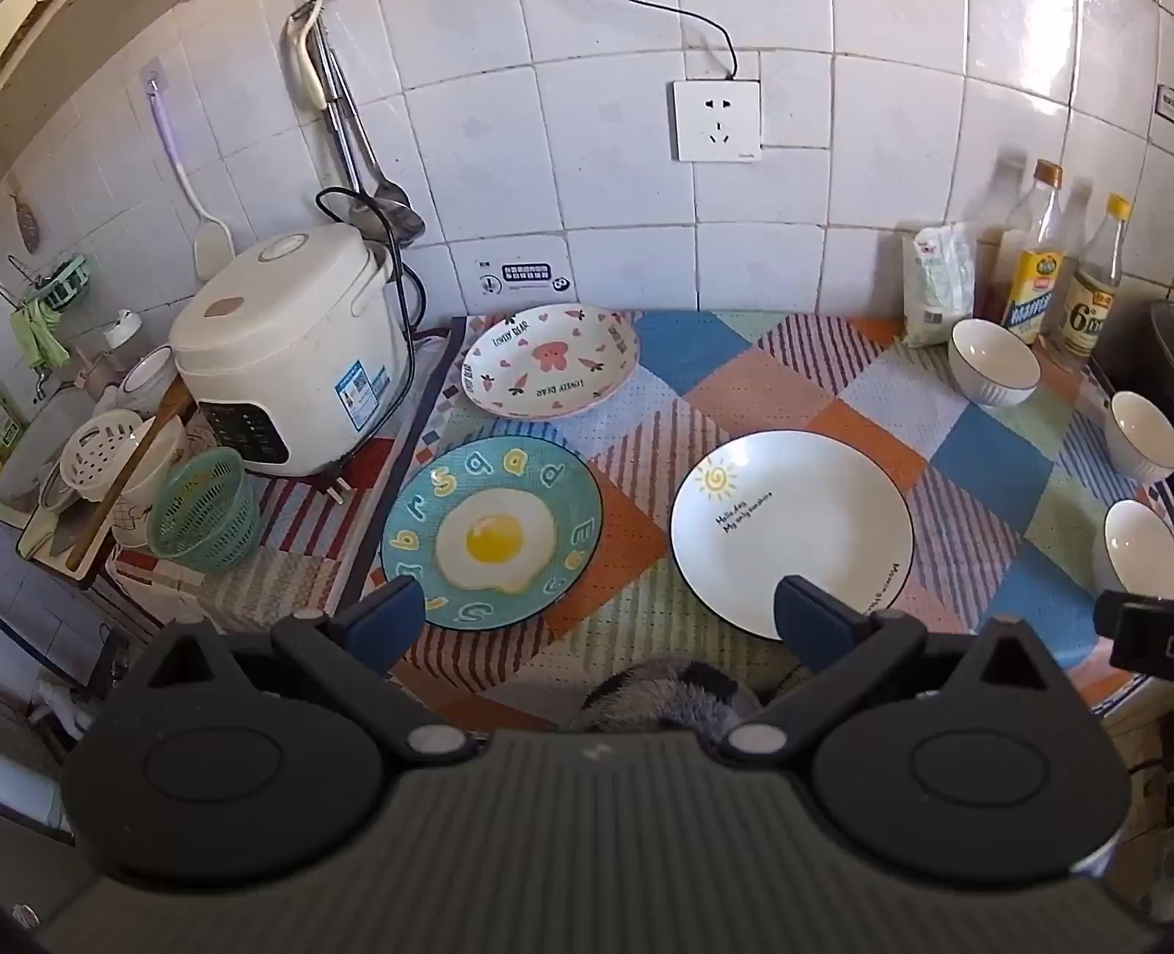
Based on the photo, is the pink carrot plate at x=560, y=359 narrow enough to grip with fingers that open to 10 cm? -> No.
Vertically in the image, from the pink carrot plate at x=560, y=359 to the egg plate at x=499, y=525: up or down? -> down
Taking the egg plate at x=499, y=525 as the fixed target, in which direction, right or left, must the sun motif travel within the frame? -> left
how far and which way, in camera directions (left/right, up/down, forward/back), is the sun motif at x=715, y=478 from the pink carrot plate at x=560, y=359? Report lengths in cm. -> right 14.6, down 13.3 and back 16.4
